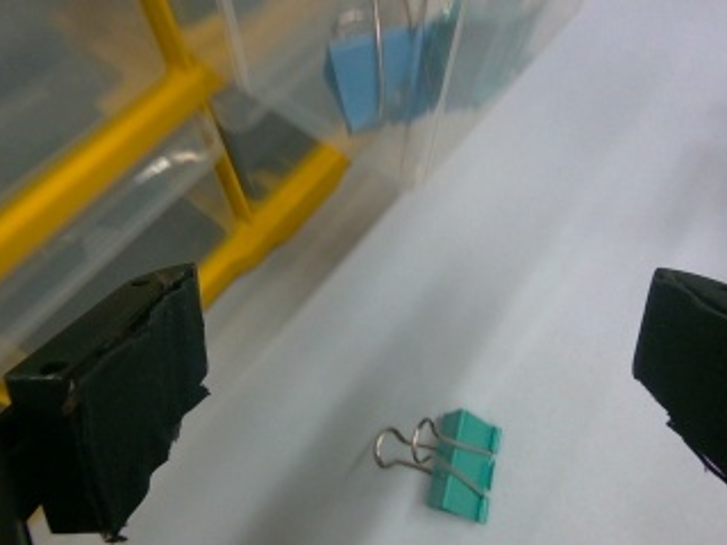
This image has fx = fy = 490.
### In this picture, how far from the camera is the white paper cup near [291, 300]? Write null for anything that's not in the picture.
null

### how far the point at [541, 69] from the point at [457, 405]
23.8 centimeters

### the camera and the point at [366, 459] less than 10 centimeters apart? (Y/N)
N

